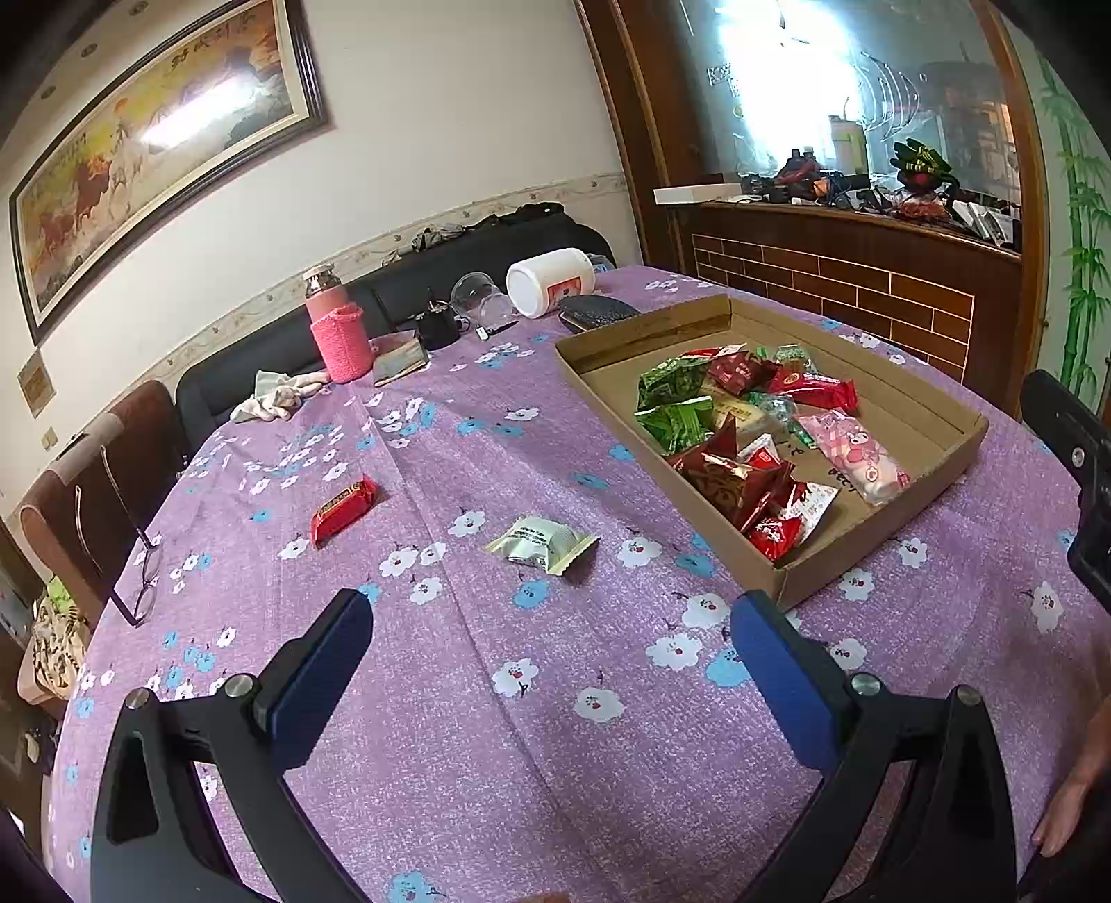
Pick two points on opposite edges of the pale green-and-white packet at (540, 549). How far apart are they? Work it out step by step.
Physical size ≈ 2.6 cm
Edges: (535, 566), (550, 519)
Size in the image = √((550 - 535)² + (566 - 519)²) = 49 px
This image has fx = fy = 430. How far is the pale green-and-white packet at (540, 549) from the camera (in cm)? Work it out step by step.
Distance from the camera = focal length · physical size / size in the image = 430 · 2.6 / 49 = 22.8 cm
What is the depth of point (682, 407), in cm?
25.0
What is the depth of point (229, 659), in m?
0.20
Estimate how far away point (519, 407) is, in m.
0.37
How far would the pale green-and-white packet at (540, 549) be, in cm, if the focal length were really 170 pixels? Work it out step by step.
Distance from the camera = focal length · physical size / size in the image = 170 · 2.6 / 49 = 9.0 cm
